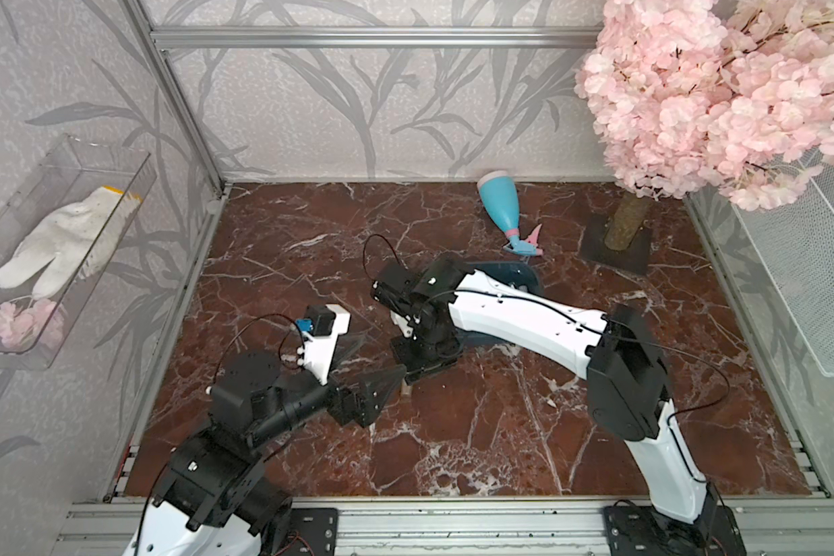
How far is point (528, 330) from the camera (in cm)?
55.4
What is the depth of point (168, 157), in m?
1.07
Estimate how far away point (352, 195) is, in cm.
121.1
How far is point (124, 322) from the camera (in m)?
0.92
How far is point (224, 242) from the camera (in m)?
1.11
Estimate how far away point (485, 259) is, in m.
1.07
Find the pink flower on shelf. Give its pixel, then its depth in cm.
(43, 325), 56.8 cm
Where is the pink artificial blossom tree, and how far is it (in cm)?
(684, 84), 71.6 cm
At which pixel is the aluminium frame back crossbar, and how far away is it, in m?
(528, 37), 1.217 m
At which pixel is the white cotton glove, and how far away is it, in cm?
(67, 242), 68.9 cm
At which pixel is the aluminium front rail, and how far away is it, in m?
(818, 532), 0.768 m
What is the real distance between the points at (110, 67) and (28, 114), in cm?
21.8
